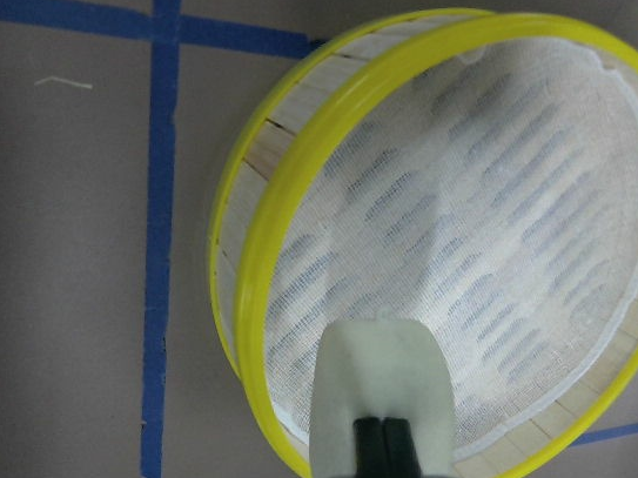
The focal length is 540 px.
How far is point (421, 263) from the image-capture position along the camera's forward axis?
0.242m

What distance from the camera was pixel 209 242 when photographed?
0.756 ft

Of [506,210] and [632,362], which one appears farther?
[632,362]

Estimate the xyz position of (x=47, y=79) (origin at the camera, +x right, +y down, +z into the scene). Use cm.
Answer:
(-9.5, -5.6, 19.5)

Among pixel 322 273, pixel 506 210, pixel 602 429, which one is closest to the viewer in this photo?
pixel 322 273

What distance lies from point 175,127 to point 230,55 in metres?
0.035

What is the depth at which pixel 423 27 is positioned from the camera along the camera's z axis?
0.638ft

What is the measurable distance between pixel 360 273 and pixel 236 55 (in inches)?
3.96

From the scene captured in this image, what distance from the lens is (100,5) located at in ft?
0.635

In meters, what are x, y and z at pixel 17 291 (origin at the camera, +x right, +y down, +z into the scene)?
(-0.118, 0.021, 0.216)

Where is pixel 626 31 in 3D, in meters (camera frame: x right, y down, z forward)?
(0.158, -0.107, 0.275)

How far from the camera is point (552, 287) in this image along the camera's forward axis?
27.4 cm

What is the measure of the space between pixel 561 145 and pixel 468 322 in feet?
0.307

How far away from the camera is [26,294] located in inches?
8.56

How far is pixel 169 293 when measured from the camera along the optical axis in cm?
23.8

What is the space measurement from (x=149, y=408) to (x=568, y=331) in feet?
0.713

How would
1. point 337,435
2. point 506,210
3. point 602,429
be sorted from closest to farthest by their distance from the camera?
point 337,435 → point 506,210 → point 602,429

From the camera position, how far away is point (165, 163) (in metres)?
0.219

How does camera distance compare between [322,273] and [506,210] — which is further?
[506,210]

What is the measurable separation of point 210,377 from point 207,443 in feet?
0.127

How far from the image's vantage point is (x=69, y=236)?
0.708 feet

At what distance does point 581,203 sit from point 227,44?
0.179 metres

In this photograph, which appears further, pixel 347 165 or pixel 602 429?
pixel 602 429
